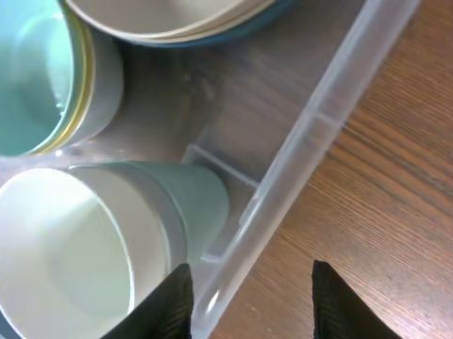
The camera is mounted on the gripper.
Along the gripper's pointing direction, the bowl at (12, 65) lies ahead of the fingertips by 0.176 m.
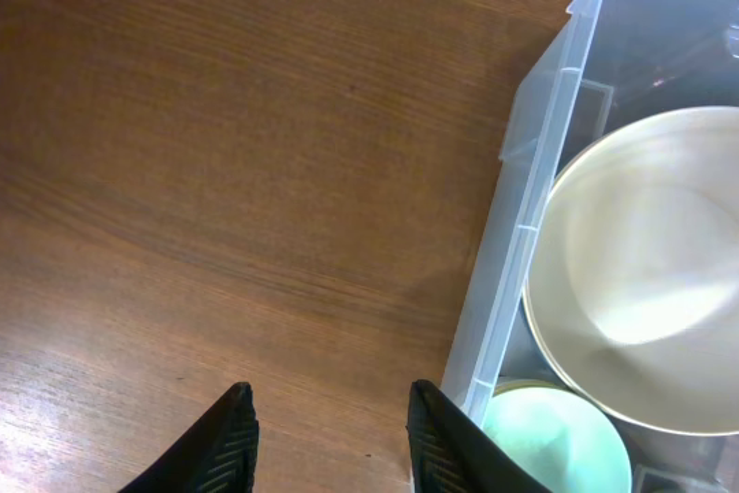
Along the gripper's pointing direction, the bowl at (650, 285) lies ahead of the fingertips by 0.210 m.
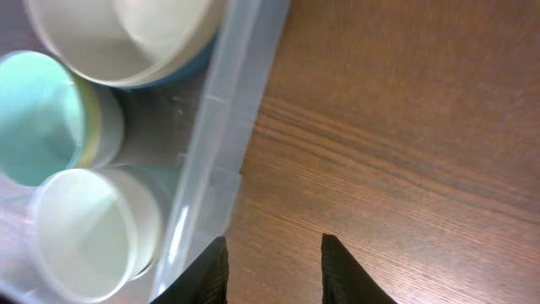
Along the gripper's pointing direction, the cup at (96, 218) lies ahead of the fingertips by 0.067 m.
